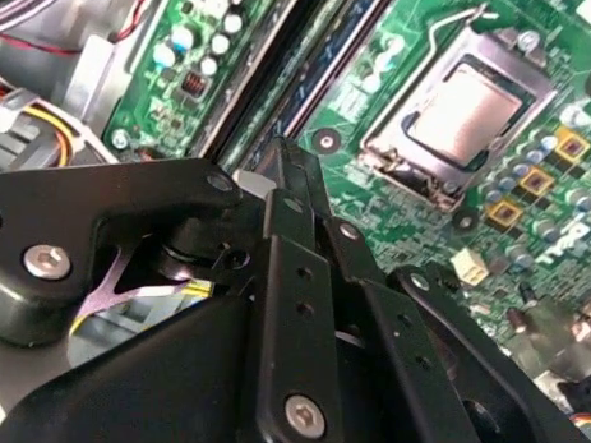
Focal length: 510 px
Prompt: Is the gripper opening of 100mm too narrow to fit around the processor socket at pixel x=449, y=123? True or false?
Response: false

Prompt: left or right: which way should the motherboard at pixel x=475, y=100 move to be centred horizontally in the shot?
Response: left

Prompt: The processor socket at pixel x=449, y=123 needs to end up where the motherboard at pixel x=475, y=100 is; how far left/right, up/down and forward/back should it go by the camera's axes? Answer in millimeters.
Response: right by 7mm, up by 8mm, back by 6mm

